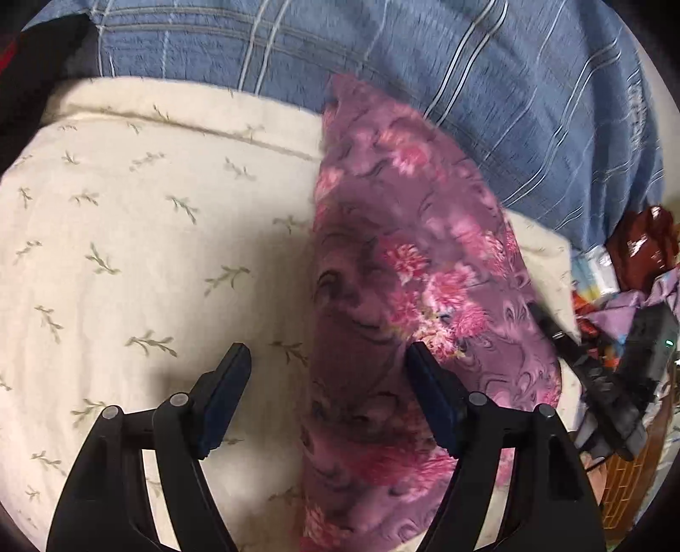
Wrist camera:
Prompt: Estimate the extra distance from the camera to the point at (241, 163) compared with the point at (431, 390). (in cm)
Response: 9.9 cm

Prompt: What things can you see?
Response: Floral purple fabric, cream leaf-print fabric, blue striped fabric, black grippers

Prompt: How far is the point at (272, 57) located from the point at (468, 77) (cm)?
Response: 16.3 cm

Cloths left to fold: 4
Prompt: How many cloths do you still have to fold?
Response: I still have 4 cloths to fold.

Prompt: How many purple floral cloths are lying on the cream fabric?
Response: One

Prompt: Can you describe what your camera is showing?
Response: A purple cloth with pink flowers lies on cream fabric printed with small leafy sprigs, with blue striped fabric behind it and black gripper fingers in front.

